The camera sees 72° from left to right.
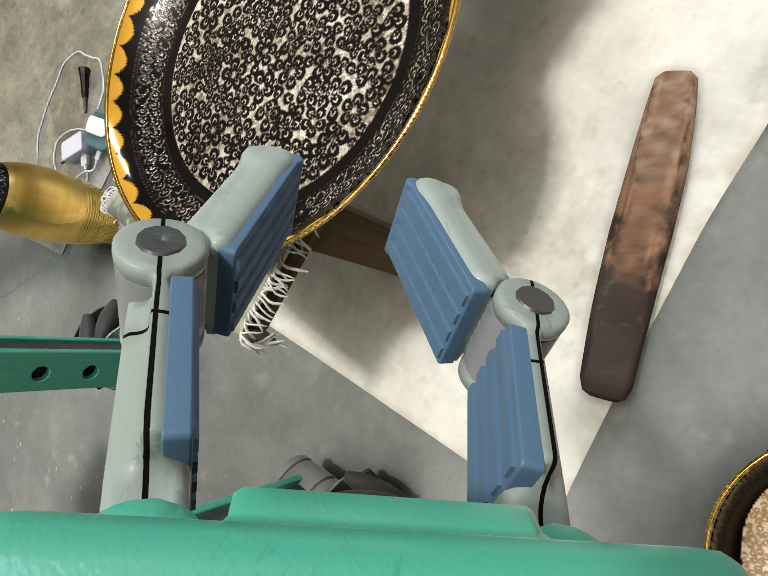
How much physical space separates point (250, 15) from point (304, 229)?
7.68 inches

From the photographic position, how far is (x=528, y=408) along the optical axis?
0.264 ft

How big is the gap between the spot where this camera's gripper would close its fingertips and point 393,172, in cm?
44.4

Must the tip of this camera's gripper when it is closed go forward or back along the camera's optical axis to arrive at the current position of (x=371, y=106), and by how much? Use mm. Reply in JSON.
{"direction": "forward", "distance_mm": 201}

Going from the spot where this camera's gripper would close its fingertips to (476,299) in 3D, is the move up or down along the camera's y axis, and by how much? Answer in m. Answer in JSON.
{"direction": "down", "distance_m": 0.017}

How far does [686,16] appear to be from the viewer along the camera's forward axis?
434 mm

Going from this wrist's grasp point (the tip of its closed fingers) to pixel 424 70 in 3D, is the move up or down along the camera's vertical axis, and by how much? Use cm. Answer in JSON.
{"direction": "up", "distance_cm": 10.9}

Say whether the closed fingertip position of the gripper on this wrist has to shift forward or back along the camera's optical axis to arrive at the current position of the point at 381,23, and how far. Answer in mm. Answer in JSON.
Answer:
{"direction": "forward", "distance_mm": 205}

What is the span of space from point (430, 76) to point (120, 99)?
291mm

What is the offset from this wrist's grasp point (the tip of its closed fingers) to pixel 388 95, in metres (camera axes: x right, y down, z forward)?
(0.012, -0.103, 0.195)

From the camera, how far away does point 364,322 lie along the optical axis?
0.552 m

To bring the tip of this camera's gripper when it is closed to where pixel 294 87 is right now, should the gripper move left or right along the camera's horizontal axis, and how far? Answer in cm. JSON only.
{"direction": "left", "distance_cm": 5.3}

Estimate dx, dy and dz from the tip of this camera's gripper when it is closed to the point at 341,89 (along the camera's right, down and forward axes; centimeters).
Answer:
(-1.9, -11.4, 21.4)

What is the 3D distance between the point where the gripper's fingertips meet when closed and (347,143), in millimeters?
221

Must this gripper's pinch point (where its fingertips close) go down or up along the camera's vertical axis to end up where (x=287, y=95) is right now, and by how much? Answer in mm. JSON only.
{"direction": "up", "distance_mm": 119}

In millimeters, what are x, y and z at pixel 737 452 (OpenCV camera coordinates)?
(258, 120, 383)

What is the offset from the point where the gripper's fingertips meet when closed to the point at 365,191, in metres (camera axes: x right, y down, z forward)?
(-0.011, -0.090, 0.445)

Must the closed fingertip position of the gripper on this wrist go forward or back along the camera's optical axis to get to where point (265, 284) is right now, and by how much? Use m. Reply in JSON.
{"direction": "forward", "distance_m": 0.231}

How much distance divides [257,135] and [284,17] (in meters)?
0.087

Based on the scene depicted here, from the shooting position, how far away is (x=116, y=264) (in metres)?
0.083
